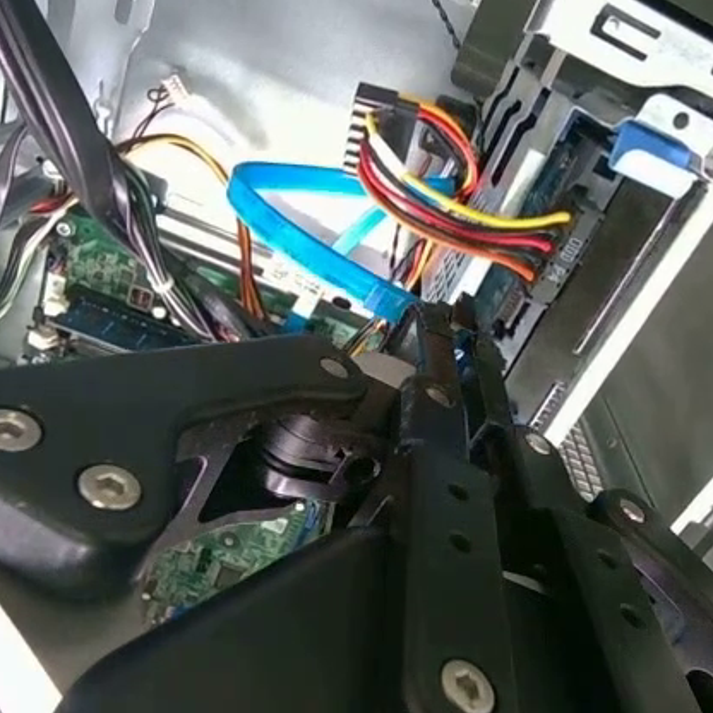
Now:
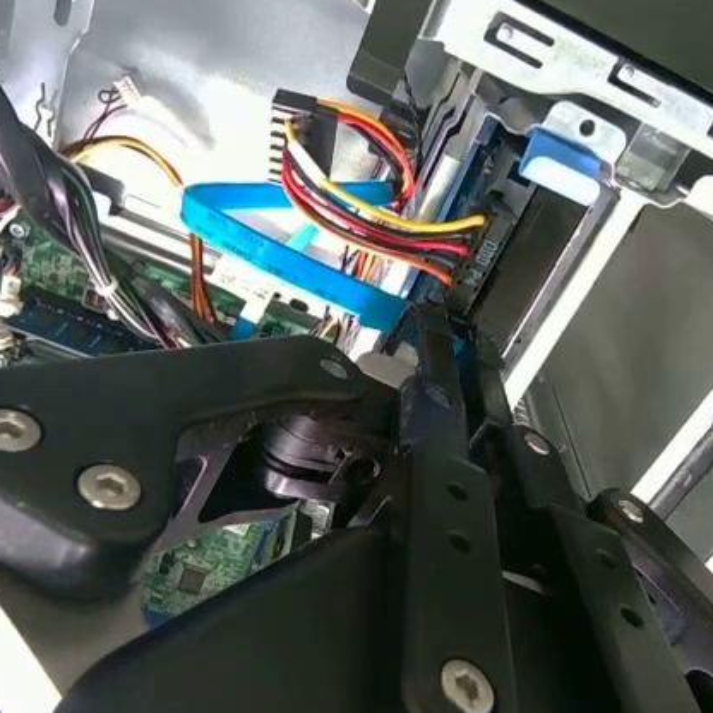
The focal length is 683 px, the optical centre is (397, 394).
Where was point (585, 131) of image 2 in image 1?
[678, 123]
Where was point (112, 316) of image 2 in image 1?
[158, 314]
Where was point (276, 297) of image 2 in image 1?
[322, 295]
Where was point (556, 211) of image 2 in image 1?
[639, 206]
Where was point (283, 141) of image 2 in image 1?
[363, 134]
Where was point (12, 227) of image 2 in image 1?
[60, 225]
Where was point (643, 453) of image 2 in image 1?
[703, 448]
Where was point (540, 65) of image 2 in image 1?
[645, 58]
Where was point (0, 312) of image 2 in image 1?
[48, 311]
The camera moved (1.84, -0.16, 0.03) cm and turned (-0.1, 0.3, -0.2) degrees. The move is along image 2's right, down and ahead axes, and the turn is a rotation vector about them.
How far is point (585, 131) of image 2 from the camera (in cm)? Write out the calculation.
In image 1: (678, 123)
Lens distortion: small
With the camera's turn undone = (678, 123) rotated by (0.1, -0.3, 0.2) degrees = (675, 123)
Parallax in x = 675 - 585 = 90 px
Pixels from centre = 675 - 397 = 278 px
Depth = (focal length * move right - pixels from centre * move ahead) / parallax = (683 * 1.84 - 278 * 0.03) / 90 = (1256.72 - 8.34) / 90 = 1248.38 / 90 = 13.9 cm
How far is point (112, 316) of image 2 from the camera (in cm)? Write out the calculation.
In image 1: (158, 314)
Lens distortion: small
With the camera's turn undone = (158, 314) rotated by (0.1, -0.3, 0.2) degrees = (154, 312)
Parallax in x = 154 - 112 = 42 px
Pixels from centre = 154 - 397 = -243 px
Depth = (focal length * move right - pixels from centre * move ahead) / parallax = (683 * 1.84 - (-243) * 0.03) / 42 = (1256.72 - (-7.29)) / 42 = 1264.01 / 42 = 30.1 cm
